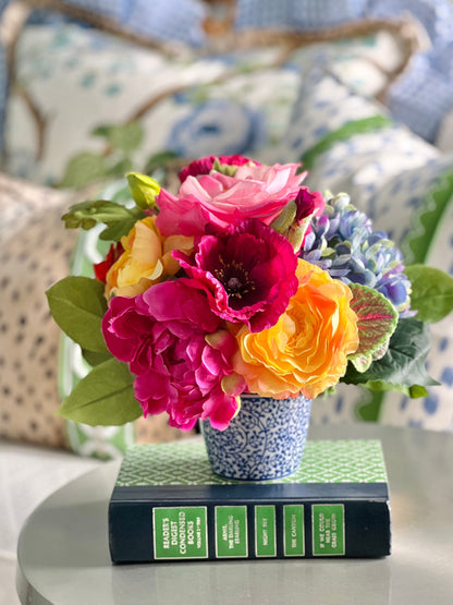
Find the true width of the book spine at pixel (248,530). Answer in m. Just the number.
0.04
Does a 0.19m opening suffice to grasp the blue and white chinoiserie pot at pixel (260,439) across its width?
Yes.
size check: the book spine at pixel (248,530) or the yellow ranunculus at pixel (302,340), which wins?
book spine
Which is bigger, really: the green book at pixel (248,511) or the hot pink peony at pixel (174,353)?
green book
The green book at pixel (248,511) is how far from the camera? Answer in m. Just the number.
0.96
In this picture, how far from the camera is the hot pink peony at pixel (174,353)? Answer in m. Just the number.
0.91
